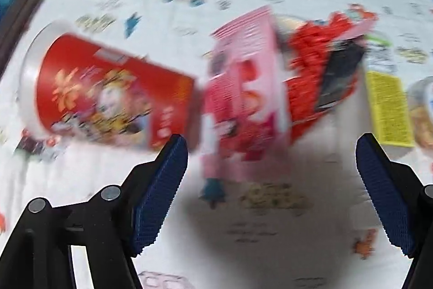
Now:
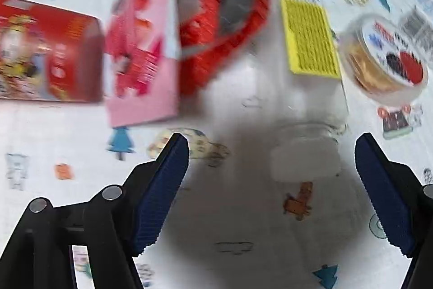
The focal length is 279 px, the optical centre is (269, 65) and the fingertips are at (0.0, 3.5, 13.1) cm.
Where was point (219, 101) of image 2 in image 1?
[303, 157]
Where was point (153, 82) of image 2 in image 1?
[264, 152]
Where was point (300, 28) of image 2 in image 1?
[383, 102]
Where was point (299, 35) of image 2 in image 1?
[383, 109]
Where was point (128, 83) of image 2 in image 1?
[234, 147]
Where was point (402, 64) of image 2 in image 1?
out of view
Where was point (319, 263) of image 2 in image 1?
out of view
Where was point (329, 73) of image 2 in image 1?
[404, 143]
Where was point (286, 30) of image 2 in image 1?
[373, 103]
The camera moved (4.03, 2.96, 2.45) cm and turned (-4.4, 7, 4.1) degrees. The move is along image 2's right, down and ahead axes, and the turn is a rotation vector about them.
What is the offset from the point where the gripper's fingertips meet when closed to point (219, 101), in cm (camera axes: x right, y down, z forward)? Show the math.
In image 1: (303, 157)
Lens distortion: small
Corrected for the turn = (303, 157) rotated by (4.4, -7, -4.1) degrees = (274, 132)
Parallax in x = 274 - 219 = 55 px
Pixels from centre = 274 - 269 = 5 px
Depth = (focal length * move right - pixels from centre * move ahead) / parallax = (279 * 4.03 - 5 * 2.45) / 55 = (1124.37 - 12.25) / 55 = 1112.12 / 55 = 20.2 cm
Right of the camera = (x - centre x) * depth / focal length = (219 - 269) * 20.2 / 279 = -3.6 cm
Down from the camera = (y - centre y) * depth / focal length = (101 - 65) * 20.2 / 279 = 2.6 cm
Offset = (right, down, depth) - fingertips = (-3.6, 2.6, 20.2) - (0.0, 3.5, 13.1) = (-3.6, -0.9, 7.1) cm
Is that point where the fingertips would close? no
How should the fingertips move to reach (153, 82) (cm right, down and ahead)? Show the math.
In image 1: (264, 152)
Lens distortion: too large to triangulate
Depth by eye: about 13.6 cm
Right of the camera: about -6.0 cm
Down from the camera: about 0.9 cm
Offset = (right, down, depth) - fingertips = (-6.0, 0.9, 13.6) - (0.0, 3.5, 13.1) = (-6.0, -2.6, 0.5) cm
Is that point where the fingertips would close? no
